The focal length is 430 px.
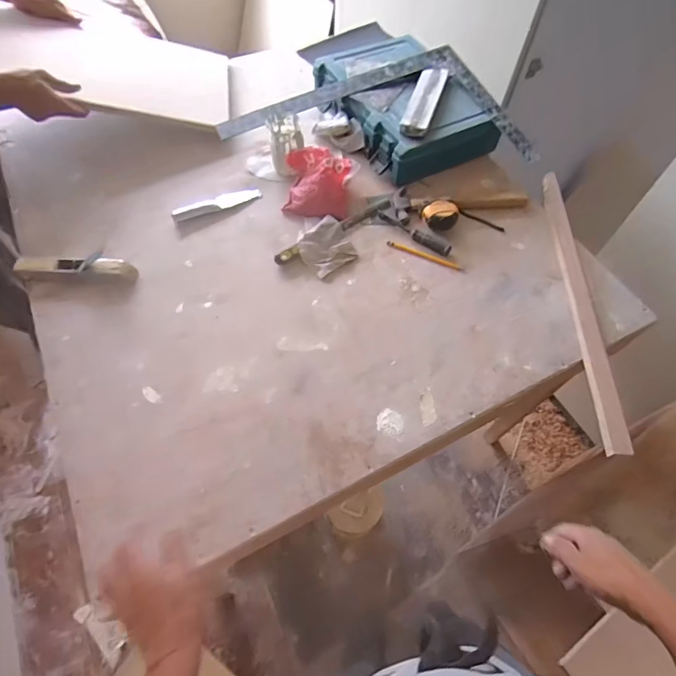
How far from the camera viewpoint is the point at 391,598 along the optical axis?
1.248 meters

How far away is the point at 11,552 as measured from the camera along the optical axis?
1256 millimetres

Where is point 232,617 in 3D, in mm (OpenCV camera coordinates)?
(-294, 780, 1212)

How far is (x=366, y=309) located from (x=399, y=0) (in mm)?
1356

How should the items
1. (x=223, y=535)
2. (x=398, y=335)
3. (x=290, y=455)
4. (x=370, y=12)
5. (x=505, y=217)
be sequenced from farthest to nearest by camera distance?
(x=370, y=12) → (x=505, y=217) → (x=398, y=335) → (x=290, y=455) → (x=223, y=535)

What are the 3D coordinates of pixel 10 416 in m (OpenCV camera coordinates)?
(-1.136, 0.273, 1.507)

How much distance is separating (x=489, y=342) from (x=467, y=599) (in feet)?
2.844

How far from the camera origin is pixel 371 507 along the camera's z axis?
120.2cm

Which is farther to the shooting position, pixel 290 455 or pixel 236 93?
pixel 236 93

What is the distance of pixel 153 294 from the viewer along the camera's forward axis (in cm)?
82.2

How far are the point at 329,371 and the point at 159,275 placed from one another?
0.391 metres

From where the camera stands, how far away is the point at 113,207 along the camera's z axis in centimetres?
91.9

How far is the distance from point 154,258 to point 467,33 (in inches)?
47.16

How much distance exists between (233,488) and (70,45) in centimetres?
118.6

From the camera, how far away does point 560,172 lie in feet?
4.288

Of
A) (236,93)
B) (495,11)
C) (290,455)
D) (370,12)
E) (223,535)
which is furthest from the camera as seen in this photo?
(370,12)

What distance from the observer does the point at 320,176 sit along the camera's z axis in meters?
0.911

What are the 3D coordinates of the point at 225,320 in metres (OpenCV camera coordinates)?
(-0.208, -0.033, 0.806)

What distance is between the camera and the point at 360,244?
35.65 inches

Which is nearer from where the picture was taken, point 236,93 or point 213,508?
point 213,508

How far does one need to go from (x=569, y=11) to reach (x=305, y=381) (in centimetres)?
108.3

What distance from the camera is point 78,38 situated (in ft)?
3.619
